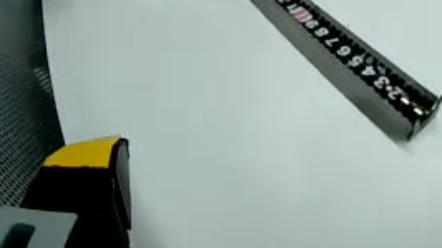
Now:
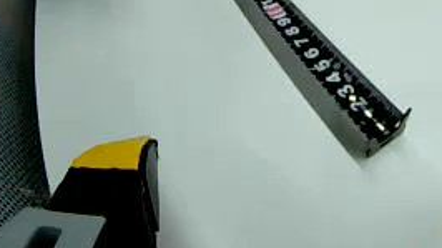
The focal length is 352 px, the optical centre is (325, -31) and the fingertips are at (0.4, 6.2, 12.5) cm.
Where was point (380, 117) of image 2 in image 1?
[416, 103]
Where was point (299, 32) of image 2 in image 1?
[329, 32]
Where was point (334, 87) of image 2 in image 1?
[371, 79]
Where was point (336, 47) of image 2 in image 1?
[367, 44]
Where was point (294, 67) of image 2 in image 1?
[327, 64]
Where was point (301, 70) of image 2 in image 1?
[335, 67]
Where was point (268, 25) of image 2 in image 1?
[296, 28]
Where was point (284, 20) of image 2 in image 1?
[312, 23]
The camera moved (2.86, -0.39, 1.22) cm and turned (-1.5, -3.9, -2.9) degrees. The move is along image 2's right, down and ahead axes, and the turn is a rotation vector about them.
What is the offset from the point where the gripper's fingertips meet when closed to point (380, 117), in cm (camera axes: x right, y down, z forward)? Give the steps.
In image 1: (416, 103)
Lens distortion: significant, but it mostly cancels in the depth
Without the rotation = (416, 103) rotated by (1.5, 3.9, 2.9) degrees = (434, 100)
Parallax in x = 434 - 380 = 54 px
Pixels from centre = 434 - 325 = 109 px
Depth = (focal length × move right - pixels from centre × move ahead) / parallax = (352 × 2.86 - 109 × 1.22) / 54 = (1006.72 - 132.98) / 54 = 873.74 / 54 = 16.2 cm
Right of the camera ≈ 2.7 cm
Down from the camera ≈ 7.3 cm
Offset = (right, down, depth) - fingertips = (2.7, 7.3, 16.2) - (0.4, 6.2, 12.5) = (2.3, 1.1, 3.7) cm
If I closed now, would that point be between the fingertips? no
